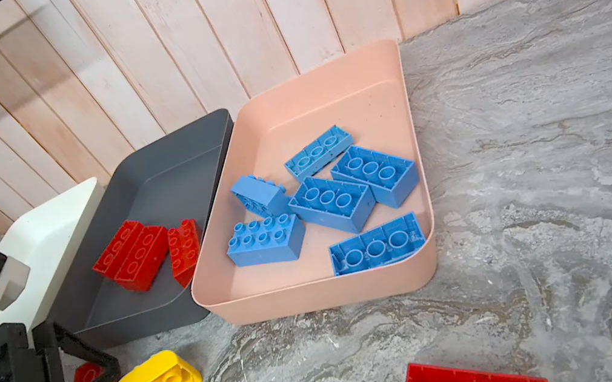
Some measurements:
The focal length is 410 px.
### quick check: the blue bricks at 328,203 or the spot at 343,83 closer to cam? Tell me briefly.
The blue bricks at 328,203 is in front.

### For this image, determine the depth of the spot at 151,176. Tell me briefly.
The camera is 22.0 inches from the spot at 151,176.

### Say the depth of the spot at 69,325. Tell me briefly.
It's about 15.3 inches away.

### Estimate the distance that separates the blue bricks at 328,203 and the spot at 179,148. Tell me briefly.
11.3 inches or so.

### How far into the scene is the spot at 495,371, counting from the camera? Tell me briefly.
It's about 8.7 inches away.

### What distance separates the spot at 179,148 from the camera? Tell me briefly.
Around 21.1 inches.

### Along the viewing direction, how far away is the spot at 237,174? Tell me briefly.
I'd estimate 16.5 inches.

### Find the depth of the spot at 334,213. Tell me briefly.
Maybe 13.2 inches.

